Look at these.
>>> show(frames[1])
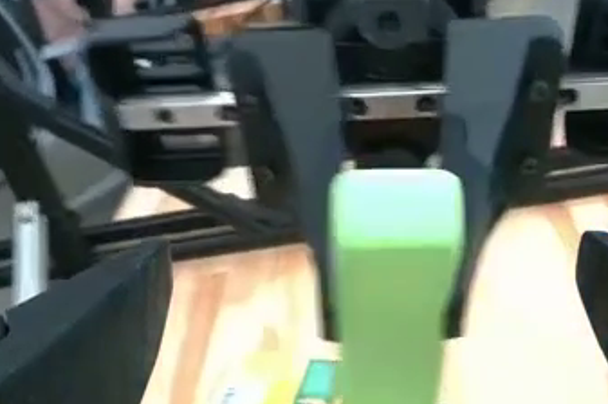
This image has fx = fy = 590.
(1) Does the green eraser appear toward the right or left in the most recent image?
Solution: right
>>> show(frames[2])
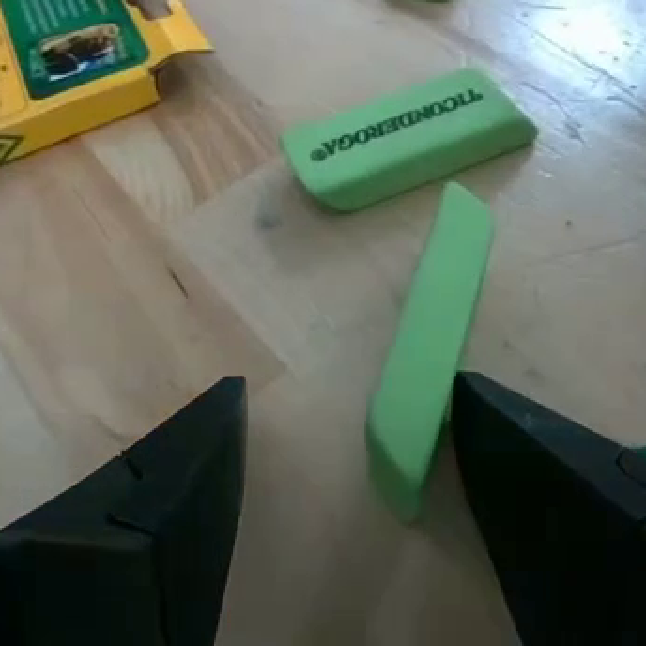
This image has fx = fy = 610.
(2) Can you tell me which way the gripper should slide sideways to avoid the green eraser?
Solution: left
